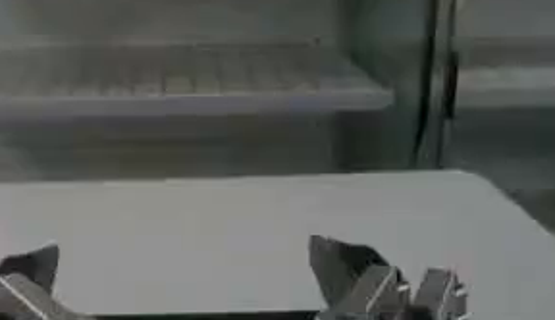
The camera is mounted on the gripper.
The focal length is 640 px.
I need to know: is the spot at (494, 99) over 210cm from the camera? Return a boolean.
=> False
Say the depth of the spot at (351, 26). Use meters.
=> Its depth is about 1.512m.
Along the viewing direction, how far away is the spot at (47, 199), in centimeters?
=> Around 58.4cm.
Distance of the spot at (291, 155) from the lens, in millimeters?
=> That's 1586mm.
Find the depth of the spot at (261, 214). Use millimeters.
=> The depth is 576mm.
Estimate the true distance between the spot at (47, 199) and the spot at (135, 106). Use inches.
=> 22.4in or so.
